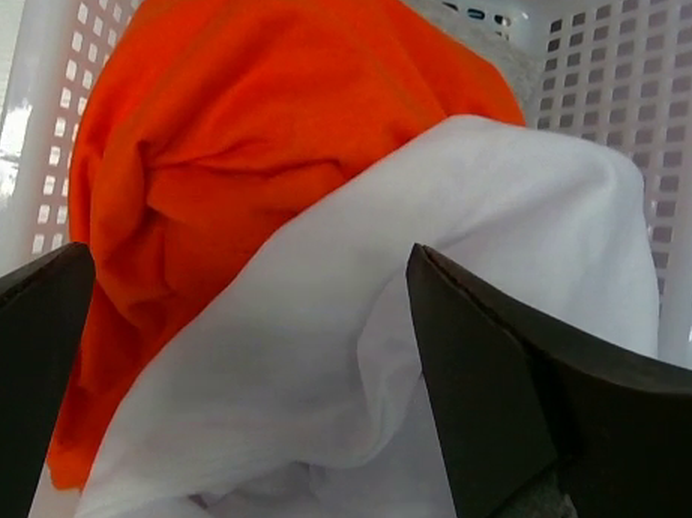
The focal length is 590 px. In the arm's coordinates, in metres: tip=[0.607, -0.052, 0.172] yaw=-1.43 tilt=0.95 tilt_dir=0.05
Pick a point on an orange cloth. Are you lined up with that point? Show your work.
Orange cloth: at (254, 84)
Going straight down, the gripper lands at: (237, 247)
Offset right in the image ≈ 0.006 m
Offset up in the image ≈ 0.057 m
Image right, in the arm's axes = (cos(yaw), sin(yaw)) = (cos(-1.43), sin(-1.43)) = (0.140, -0.990)
Image up, in the arm's axes = (-sin(yaw), cos(yaw)) = (0.990, 0.140)
Move = offset right · image right + offset up · image up = 0.006 · (0.140, -0.990) + 0.057 · (0.990, 0.140) = (0.057, 0.002) m
New position = tip + move = (0.607, -0.052) + (0.057, 0.002) = (0.664, -0.050) m
Length of the move = √(0.057² + 0.002²) = 0.057 m
Lined up (within 0.02 m)? 0.057 ≥ 0.02, so no
